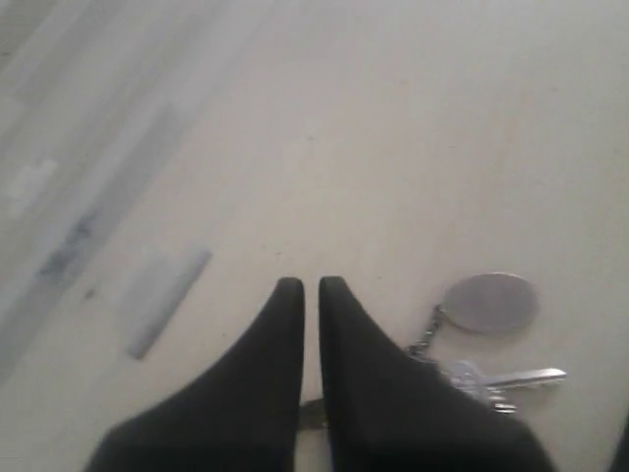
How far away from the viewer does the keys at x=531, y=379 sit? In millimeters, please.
Approx. 187 mm
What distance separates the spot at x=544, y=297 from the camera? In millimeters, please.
Approx. 199 mm
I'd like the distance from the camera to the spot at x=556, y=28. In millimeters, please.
Approx. 253 mm
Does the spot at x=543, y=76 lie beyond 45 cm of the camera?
Nope
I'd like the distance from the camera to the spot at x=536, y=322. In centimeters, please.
Approx. 19.5 cm
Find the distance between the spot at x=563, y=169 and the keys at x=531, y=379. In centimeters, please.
Approx. 9.5 cm
